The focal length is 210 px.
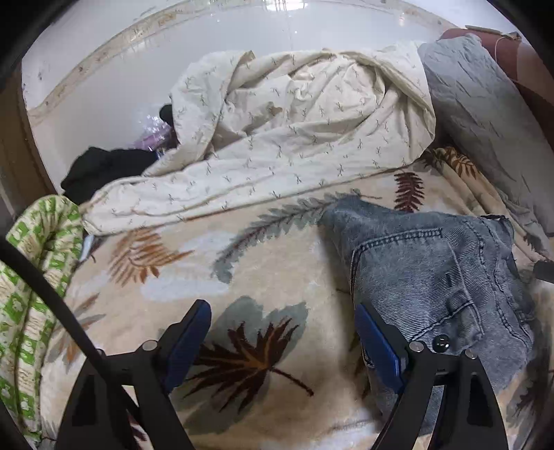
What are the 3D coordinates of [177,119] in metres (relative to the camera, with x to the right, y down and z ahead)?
(-0.188, -0.223, 0.307)

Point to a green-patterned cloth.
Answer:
(56, 266)

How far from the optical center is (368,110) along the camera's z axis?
36.1 centimetres

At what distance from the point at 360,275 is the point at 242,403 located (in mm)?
141

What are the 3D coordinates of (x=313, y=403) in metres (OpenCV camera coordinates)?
(0.026, 0.124, 0.127)

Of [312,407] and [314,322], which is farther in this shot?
[314,322]

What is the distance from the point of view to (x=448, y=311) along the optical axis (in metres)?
0.12

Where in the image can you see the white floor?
[138,69]

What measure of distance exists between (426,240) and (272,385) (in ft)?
0.58

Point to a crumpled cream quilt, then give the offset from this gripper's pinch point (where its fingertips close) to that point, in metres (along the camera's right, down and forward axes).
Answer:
[294,131], offset (0.028, -0.242, 0.230)

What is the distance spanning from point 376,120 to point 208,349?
1.597ft

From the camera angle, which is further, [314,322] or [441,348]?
[314,322]

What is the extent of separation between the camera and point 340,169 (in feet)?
1.10

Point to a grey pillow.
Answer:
(477, 114)

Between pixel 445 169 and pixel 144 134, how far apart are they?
0.72m

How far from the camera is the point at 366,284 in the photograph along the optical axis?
15.1 cm

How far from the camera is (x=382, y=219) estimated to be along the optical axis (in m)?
0.18

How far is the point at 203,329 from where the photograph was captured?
9.5 centimetres

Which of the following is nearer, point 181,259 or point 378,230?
point 378,230

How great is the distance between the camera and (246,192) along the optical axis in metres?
0.32

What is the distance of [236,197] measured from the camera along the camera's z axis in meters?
0.31
